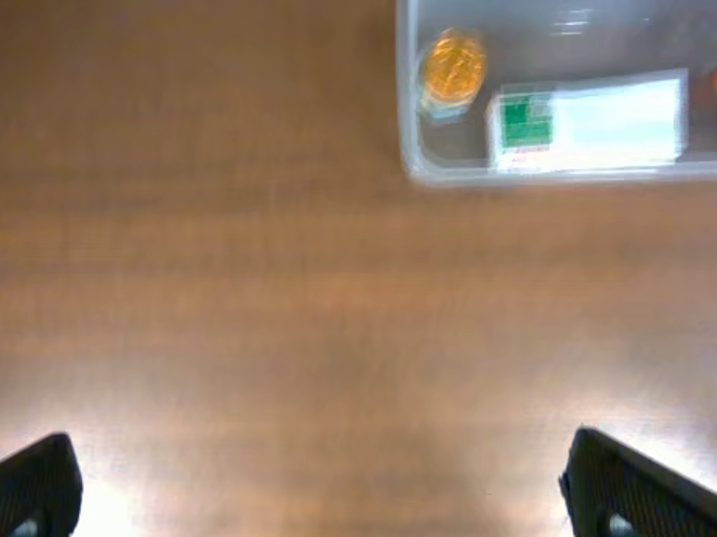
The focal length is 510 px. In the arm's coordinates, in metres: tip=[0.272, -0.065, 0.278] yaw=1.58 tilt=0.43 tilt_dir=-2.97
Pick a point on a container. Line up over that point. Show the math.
Container: pixel (554, 39)
Where the gripper would land: (353, 311)
Offset right in the picture ≈ 0.144 m
Offset up in the picture ≈ 0.201 m
Picture right, in the arm's axes = (cos(yaw), sin(yaw)) = (cos(1.58), sin(1.58)) = (-0.009, 1.000)
Picture up, in the arm's axes = (-sin(yaw), cos(yaw)) = (-1.000, -0.009)
Move = offset right × picture right + offset up × picture up = 0.144 × (-0.009, 1.000) + 0.201 × (-1.000, -0.009) = (-0.202, 0.142) m
Target = tip + move = (0.272, -0.065) + (-0.202, 0.142) = (0.070, 0.077) m
Length of the move = √((-0.202)² + 0.142²) = 0.247 m
Lined up before moving (within 0.02 m)? 0.247 ≥ 0.02, so no
